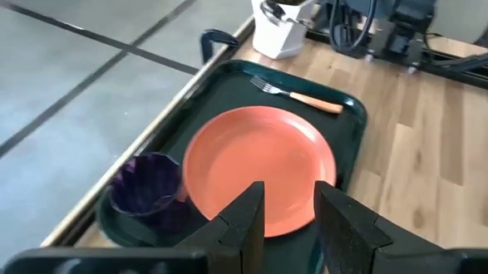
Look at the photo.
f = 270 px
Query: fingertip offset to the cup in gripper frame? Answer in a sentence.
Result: In the end effector's own frame, reaching the cup takes a move of 193mm to the left, 148mm down and 257mm forward.
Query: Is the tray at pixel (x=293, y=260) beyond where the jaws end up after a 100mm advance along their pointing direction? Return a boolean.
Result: true
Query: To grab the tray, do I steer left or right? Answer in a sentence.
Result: Compared with the jaws, the tray is off to the right.
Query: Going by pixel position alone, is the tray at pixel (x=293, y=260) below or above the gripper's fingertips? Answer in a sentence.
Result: The tray at pixel (x=293, y=260) appears below the gripper's fingertips in the image.
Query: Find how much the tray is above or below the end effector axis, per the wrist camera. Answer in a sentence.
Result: Relative to where the jaws point in the wrist view, the tray is 237mm down.
